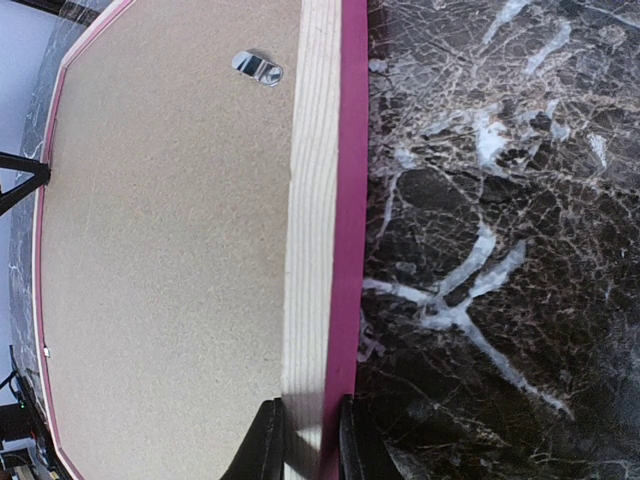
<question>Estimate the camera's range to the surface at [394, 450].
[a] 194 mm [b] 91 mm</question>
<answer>[b]</answer>
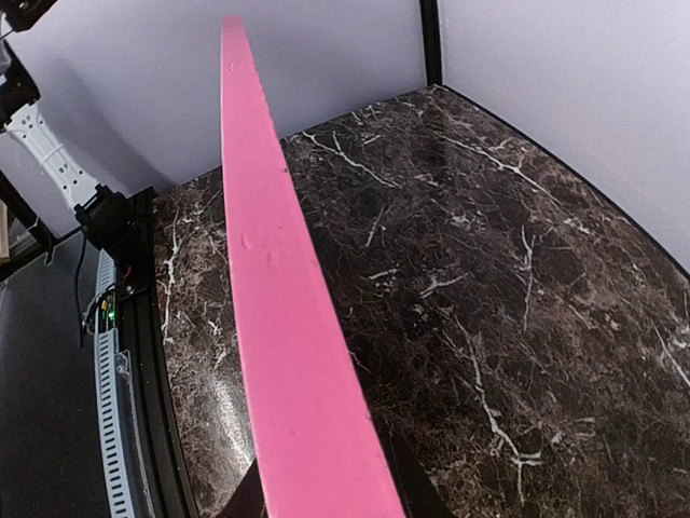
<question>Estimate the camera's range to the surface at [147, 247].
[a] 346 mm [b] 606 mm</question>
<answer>[b]</answer>
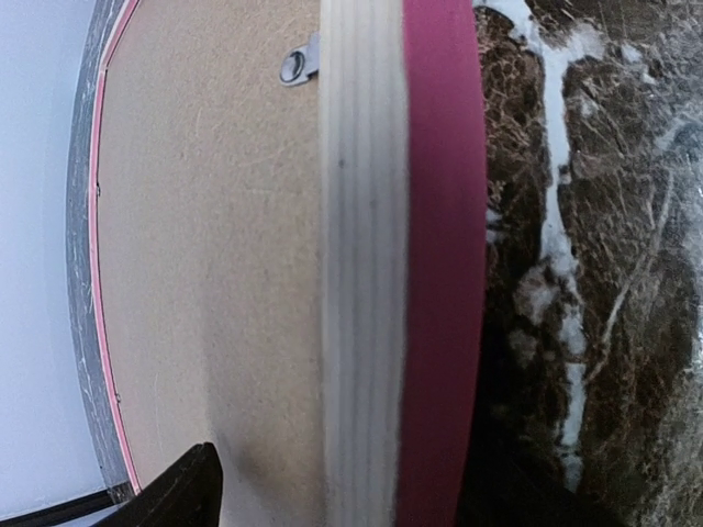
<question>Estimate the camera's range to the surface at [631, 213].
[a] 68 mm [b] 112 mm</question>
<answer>[a]</answer>
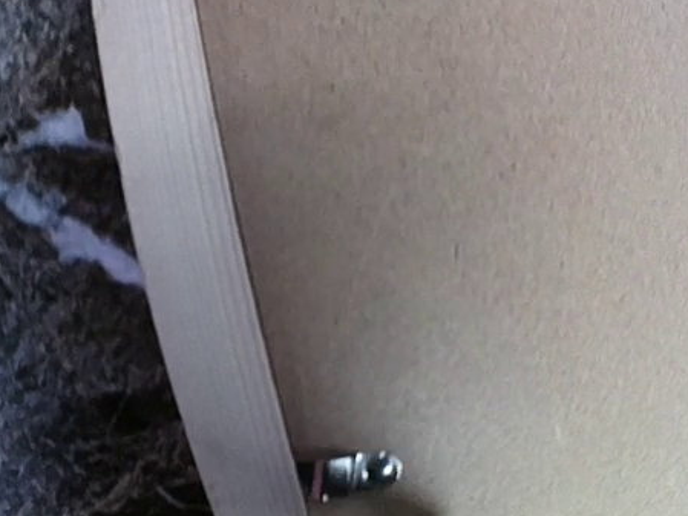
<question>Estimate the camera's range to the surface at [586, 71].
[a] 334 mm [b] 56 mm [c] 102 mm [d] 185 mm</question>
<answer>[c]</answer>
